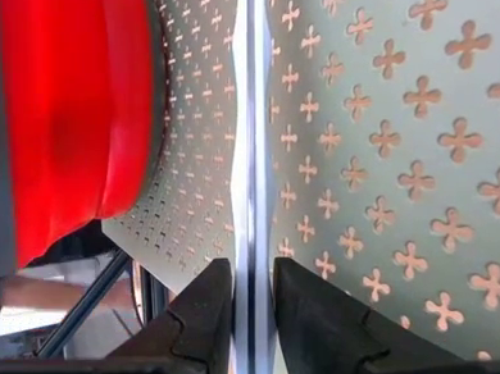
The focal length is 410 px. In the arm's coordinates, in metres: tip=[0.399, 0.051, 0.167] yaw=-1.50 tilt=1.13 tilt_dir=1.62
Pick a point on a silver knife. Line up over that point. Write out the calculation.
Silver knife: at (245, 290)
Spot straight below the gripper: (300, 261)
Gap right in the image ≈ 0.006 m (measured in the arm's xy plane; from this camera angle, the point appears left of the landing spot)
Gap up in the image ≈ 0.000 m
Image right, in the arm's axes = (cos(yaw), sin(yaw)) = (cos(-1.50), sin(-1.50)) = (0.071, -0.997)
Image up, in the arm's axes = (-sin(yaw), cos(yaw)) = (0.997, 0.071)
Move = gap right × image right + gap up × image up = 0.006 × (0.071, -0.997) + 0.000 × (0.997, 0.071) = (0.000, -0.006) m
Target = tip + move = (0.399, 0.051) + (0.000, -0.006) = (0.399, 0.045) m
Length of the move = √(0.000² + (-0.006)²) = 0.006 m
Lined up to begin with (within 0.02 m)? 0.006 < 0.02, so yes
